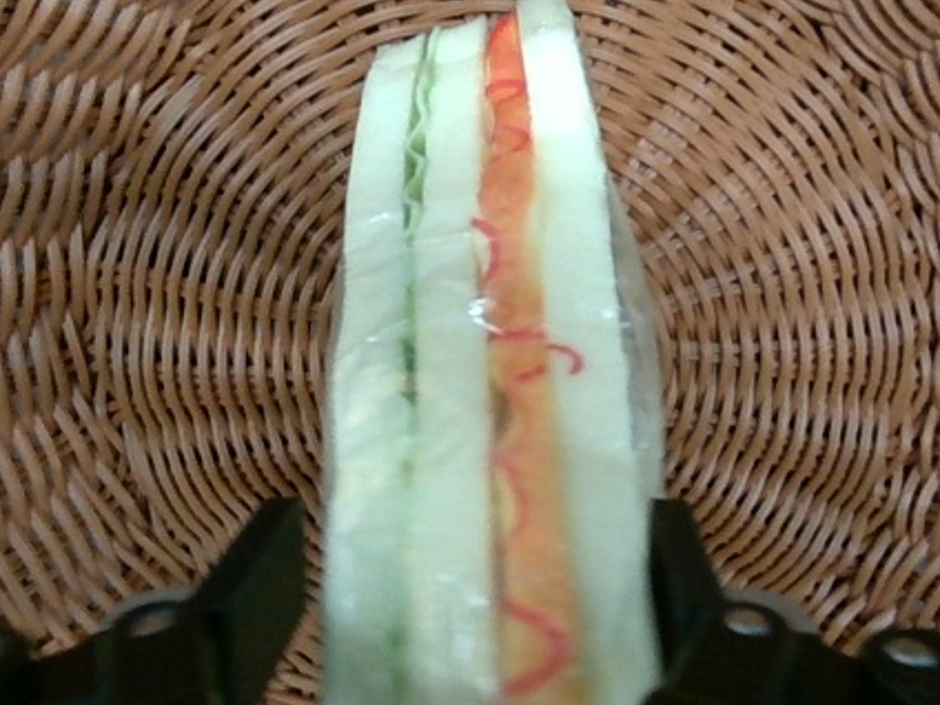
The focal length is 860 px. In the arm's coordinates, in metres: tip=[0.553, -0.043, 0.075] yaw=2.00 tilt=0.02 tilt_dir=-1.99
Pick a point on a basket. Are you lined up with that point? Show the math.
Basket: pixel (901, 160)
Where the gripper would land: (481, 535)
Gap right in the image ~ 0.101 m
Gap up in the image ~ 0.067 m
Image right, in the arm's axes = (cos(yaw), sin(yaw)) = (cos(2.00), sin(2.00)) = (-0.416, 0.909)
Image up, in the arm's axes = (-sin(yaw), cos(yaw)) = (-0.909, -0.416)
Move = gap right * image right + gap up * image up = 0.101 * (-0.416, 0.909) + 0.067 * (-0.909, -0.416) = (-0.103, 0.064) m
New position = tip + move = (0.553, -0.043) + (-0.103, 0.064) = (0.450, 0.021) m
Distance to move = sqrt((-0.103)**2 + 0.064**2) = 0.121 m
Lined up (within 0.02 m)? 0.121 >= 0.02, so no
